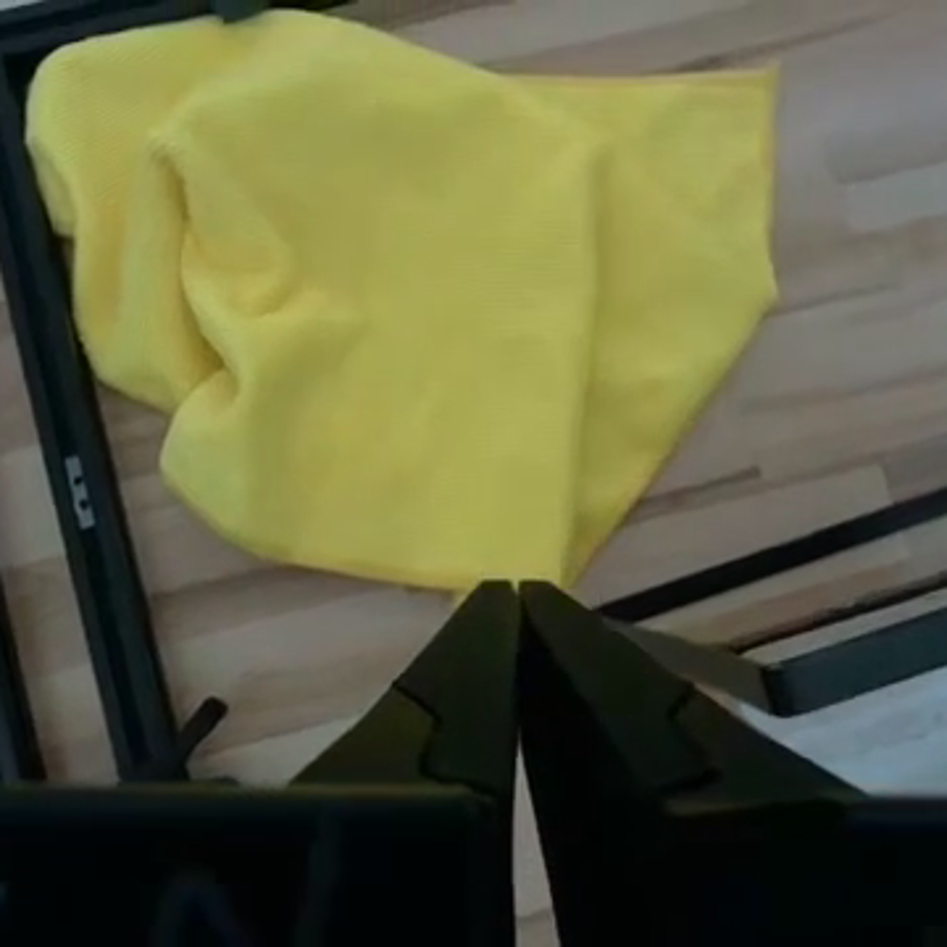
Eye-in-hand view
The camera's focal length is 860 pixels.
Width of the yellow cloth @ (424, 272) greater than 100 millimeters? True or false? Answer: True
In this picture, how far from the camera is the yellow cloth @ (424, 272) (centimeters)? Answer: 34.9 centimeters
